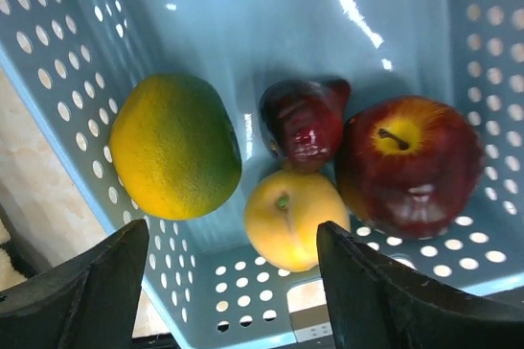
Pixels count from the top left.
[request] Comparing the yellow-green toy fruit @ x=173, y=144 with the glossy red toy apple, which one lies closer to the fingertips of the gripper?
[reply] The yellow-green toy fruit
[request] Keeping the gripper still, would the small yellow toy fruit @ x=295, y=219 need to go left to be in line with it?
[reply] Yes
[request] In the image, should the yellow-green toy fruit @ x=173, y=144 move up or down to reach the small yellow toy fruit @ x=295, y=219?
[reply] Down
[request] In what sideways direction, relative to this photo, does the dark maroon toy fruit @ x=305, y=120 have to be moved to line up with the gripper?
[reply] Left
